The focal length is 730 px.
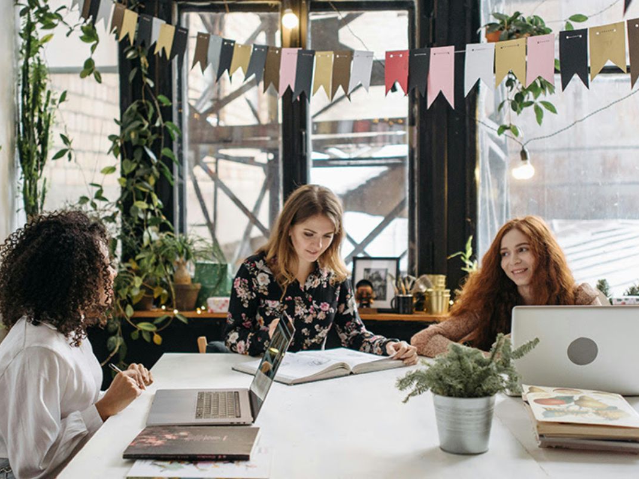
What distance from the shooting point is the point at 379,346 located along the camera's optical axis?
7.82 feet

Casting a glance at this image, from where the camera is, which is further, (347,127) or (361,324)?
(347,127)

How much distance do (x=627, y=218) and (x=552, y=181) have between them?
1.32ft

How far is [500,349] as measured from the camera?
140 cm

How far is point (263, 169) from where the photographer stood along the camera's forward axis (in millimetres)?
3746

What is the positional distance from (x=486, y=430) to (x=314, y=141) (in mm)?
2527

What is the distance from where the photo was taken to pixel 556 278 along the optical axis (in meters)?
2.53

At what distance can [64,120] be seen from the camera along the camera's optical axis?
11.9ft

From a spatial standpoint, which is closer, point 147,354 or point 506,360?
point 506,360

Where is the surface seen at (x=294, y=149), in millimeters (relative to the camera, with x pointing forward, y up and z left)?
(3693, 456, 125)

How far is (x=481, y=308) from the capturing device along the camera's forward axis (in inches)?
102

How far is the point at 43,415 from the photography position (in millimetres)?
1499

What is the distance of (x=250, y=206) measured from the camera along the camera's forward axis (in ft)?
12.3

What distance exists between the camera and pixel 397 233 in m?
3.73

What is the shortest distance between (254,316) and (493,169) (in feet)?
5.54

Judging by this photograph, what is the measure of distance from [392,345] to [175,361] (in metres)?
0.69

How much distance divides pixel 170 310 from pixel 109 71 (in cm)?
128

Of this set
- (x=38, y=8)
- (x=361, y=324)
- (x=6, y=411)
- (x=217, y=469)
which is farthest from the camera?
(x=38, y=8)

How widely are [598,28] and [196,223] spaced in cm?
211

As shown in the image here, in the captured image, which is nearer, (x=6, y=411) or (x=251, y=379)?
(x=6, y=411)

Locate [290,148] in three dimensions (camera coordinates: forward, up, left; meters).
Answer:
(3.70, 0.47, 0.15)

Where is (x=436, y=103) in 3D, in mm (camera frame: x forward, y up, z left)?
(3597, 671, -577)

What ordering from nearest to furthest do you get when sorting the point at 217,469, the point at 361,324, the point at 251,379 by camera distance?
the point at 217,469 < the point at 251,379 < the point at 361,324
